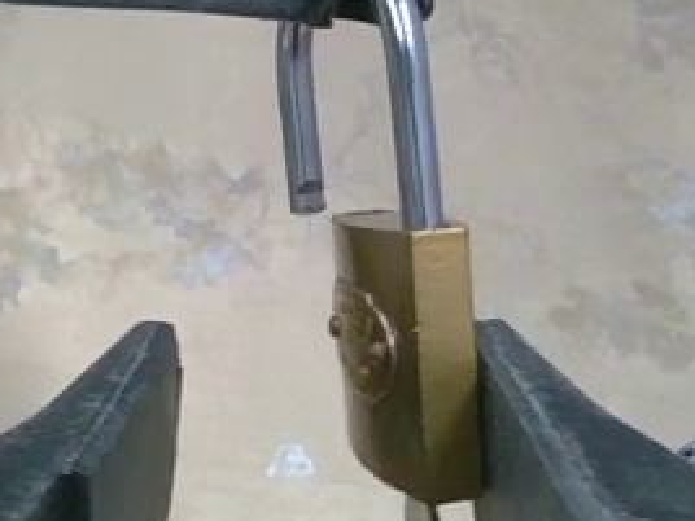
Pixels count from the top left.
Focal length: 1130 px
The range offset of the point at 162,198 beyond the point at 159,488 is 38.1cm.
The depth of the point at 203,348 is 45.2cm.
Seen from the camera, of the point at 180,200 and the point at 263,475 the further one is the point at 180,200.
